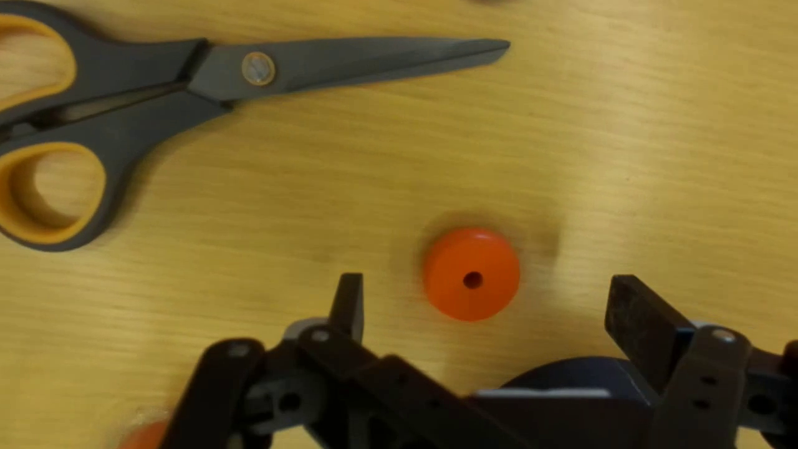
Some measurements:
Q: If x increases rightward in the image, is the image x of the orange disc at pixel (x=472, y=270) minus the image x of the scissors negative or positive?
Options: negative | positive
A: positive
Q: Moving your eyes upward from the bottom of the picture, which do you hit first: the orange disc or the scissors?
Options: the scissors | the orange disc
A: the orange disc
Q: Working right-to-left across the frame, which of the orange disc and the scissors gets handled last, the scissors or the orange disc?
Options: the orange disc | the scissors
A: the scissors
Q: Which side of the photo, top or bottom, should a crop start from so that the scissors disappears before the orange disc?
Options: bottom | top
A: top
